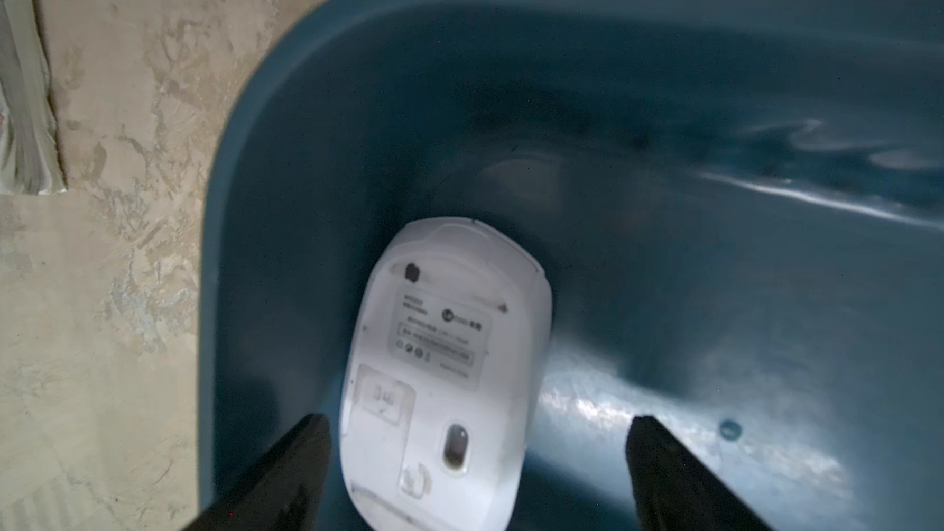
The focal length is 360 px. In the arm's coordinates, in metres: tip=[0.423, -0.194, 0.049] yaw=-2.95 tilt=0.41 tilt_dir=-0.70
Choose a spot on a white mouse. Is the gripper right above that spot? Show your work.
White mouse: at (447, 379)
Where the gripper would land: (483, 432)
Offset right in the picture ~ -0.008 m
Offset up in the picture ~ 0.017 m
Picture right, in the arm's axes = (cos(yaw), sin(yaw)) = (cos(-2.95), sin(-2.95)) = (-0.982, -0.190)
Picture up, in the arm's axes = (-sin(yaw), cos(yaw)) = (0.190, -0.982)
Move = offset right * picture right + offset up * picture up = -0.008 * (-0.982, -0.190) + 0.017 * (0.190, -0.982) = (0.011, -0.015) m
New position = tip + move = (0.423, -0.194) + (0.011, -0.015) = (0.434, -0.209) m
Distance to move = sqrt(0.011**2 + (-0.015)**2) = 0.019 m
Lined up (within 0.02 m)? 0.019 < 0.02, so yes
